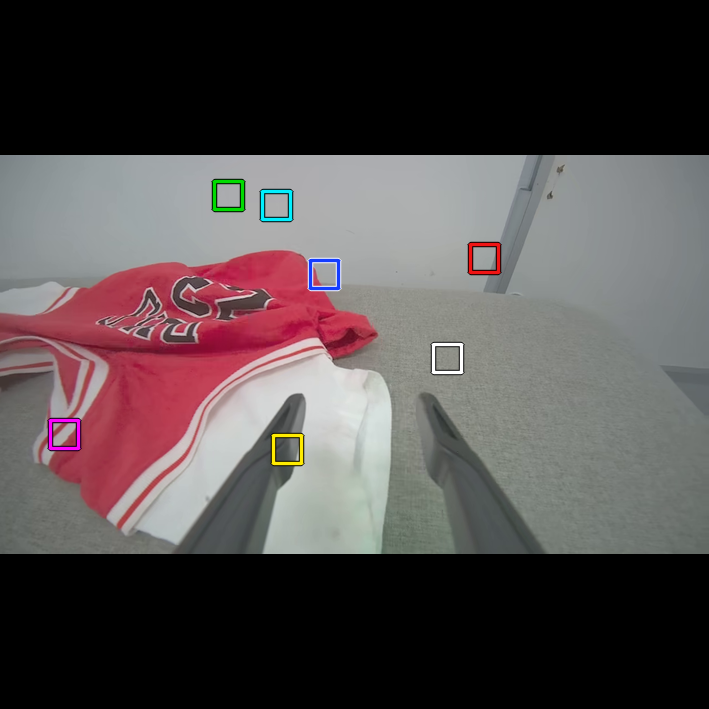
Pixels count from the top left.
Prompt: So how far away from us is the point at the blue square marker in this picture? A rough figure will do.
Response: ~53 cm

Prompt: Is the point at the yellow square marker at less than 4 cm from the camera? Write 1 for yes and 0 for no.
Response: 0

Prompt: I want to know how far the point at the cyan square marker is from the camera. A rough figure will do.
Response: ~46 cm

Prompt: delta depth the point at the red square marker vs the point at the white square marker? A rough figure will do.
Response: ~25 cm

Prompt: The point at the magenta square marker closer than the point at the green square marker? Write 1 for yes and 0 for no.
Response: 1

